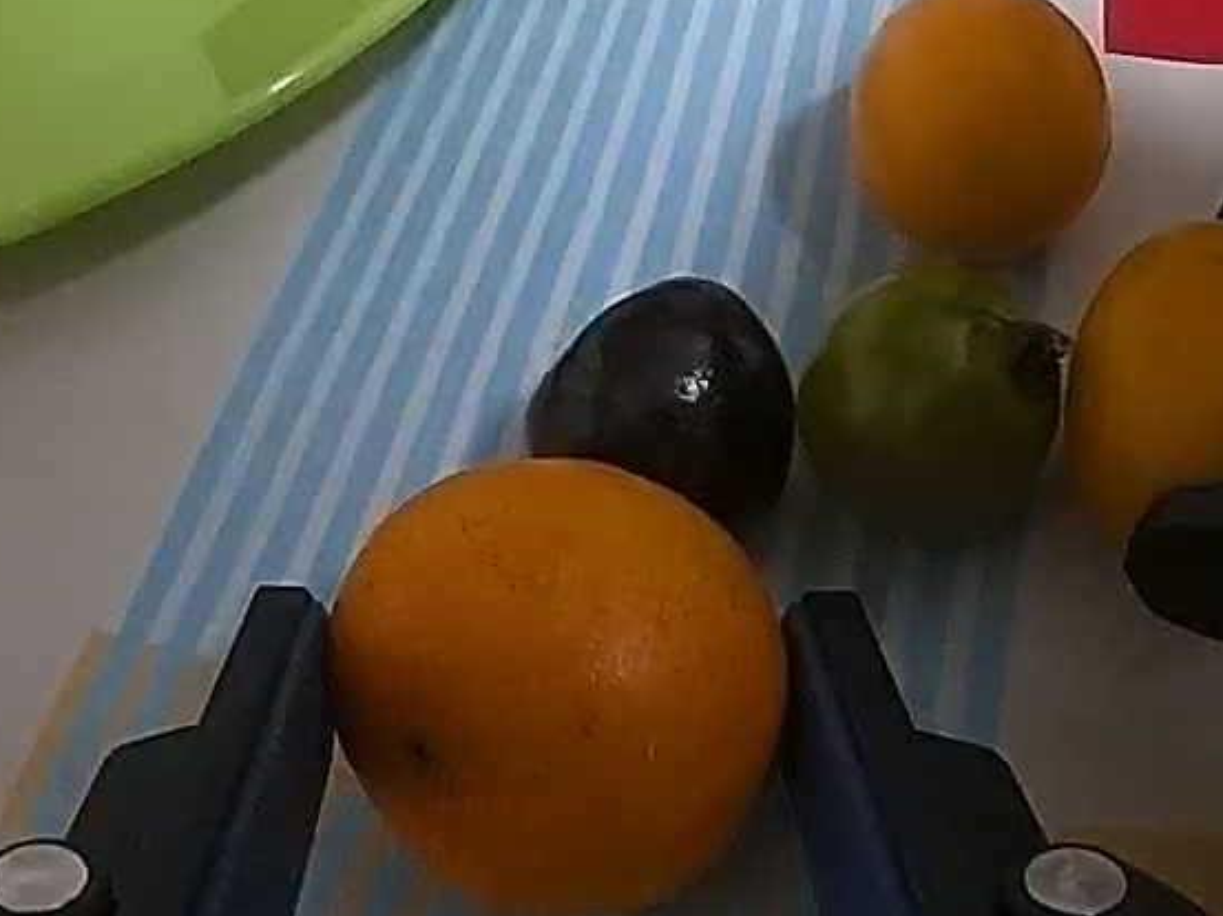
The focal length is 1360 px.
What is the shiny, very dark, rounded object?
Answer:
It is a dark fruit that looks like a plum or an avocado.
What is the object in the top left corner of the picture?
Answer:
It looks like part of a green plate or shallow dish.
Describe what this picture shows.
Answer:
A black gripper is closed around an orange fruit on a blue and white striped surface, with more fruit and a green plate nearby.
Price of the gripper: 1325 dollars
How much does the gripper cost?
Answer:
The gripper costs 1325 dollars.
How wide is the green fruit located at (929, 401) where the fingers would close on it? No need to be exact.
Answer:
~1 inch
